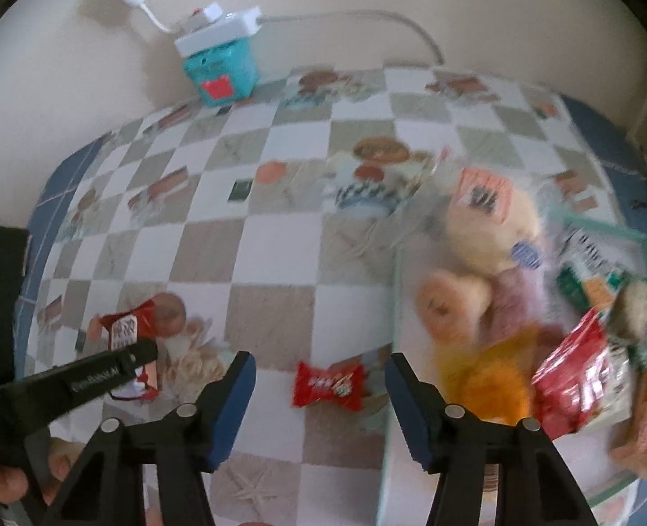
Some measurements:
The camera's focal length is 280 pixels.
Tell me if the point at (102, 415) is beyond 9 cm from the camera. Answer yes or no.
Yes
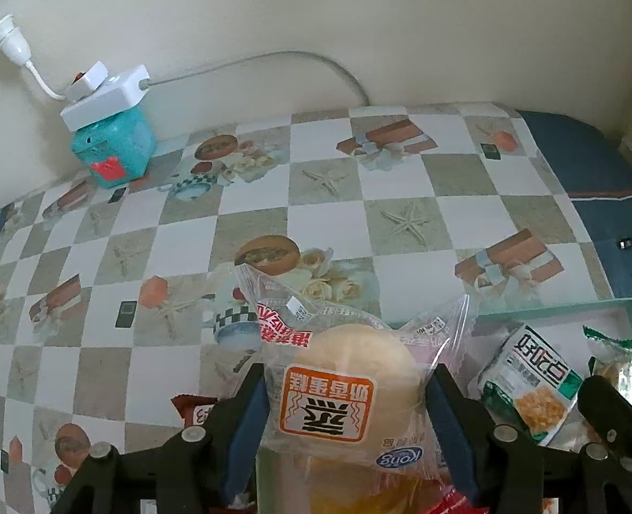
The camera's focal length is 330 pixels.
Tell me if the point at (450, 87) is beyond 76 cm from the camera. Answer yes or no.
No
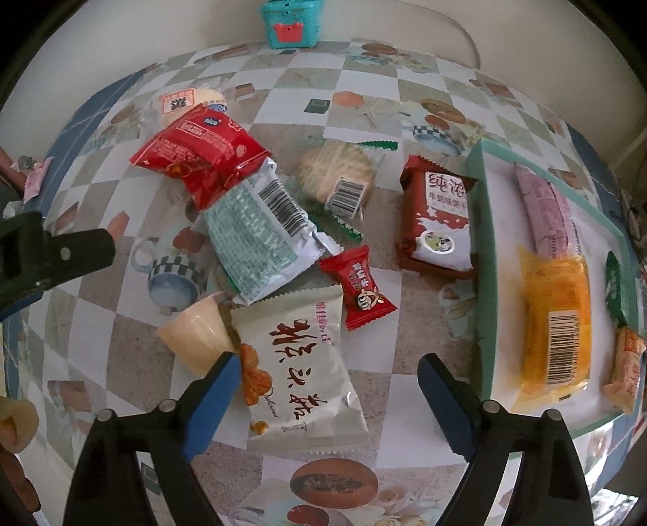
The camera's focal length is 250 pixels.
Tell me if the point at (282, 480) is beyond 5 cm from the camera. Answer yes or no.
Yes
